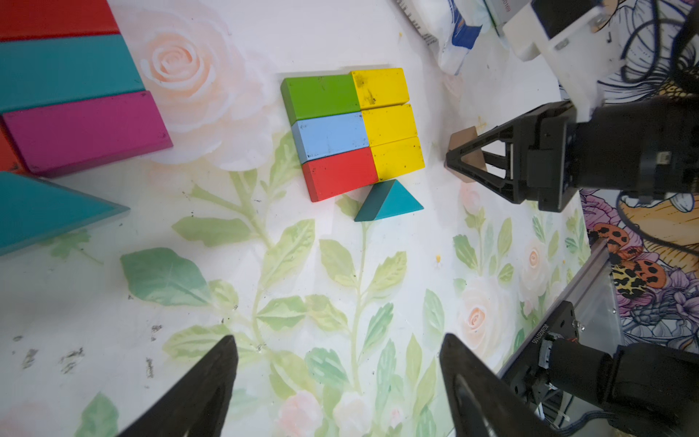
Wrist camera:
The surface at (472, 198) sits 11.8 in from the camera.
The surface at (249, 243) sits 7.0 in from the camera.
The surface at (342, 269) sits 8.3 in from the camera.
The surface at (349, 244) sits 8.5 in from the camera.
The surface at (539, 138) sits 7.1 in from the camera.
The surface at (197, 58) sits 6.6 in from the camera.
